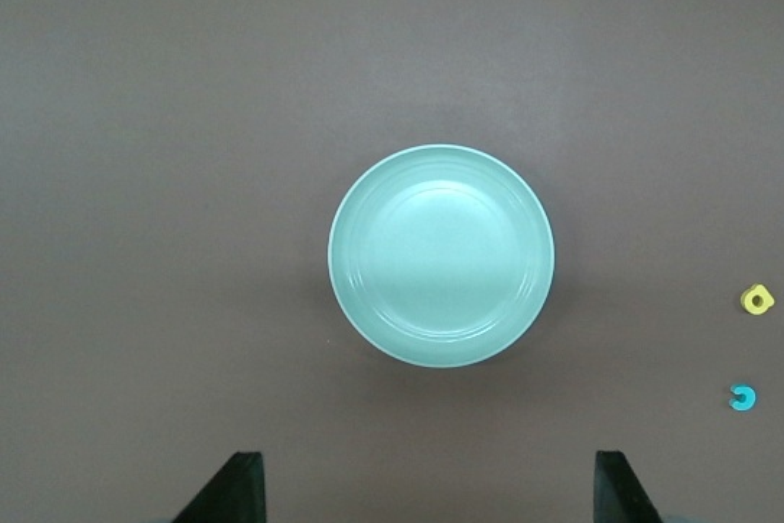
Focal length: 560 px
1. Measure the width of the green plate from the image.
About 7.8in.
